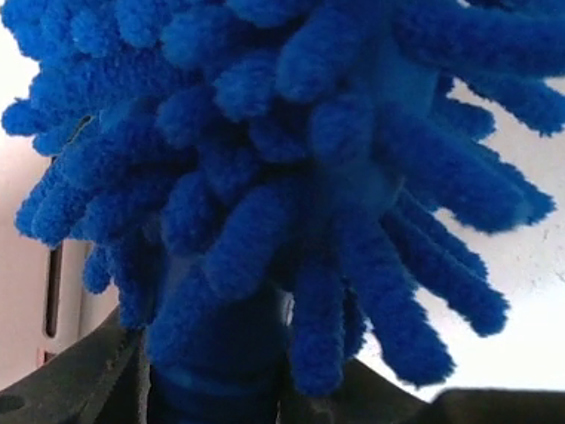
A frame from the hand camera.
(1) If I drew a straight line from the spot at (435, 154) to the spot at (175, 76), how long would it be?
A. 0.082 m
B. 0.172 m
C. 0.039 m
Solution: C. 0.039 m
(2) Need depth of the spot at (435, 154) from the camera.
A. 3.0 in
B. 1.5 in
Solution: A. 3.0 in
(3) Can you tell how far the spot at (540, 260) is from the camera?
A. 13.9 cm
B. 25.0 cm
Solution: B. 25.0 cm
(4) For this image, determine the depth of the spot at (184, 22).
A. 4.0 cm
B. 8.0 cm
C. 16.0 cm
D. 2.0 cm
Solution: B. 8.0 cm
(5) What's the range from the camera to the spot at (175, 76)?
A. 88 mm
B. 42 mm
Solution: A. 88 mm
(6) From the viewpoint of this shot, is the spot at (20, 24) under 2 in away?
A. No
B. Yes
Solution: A. No
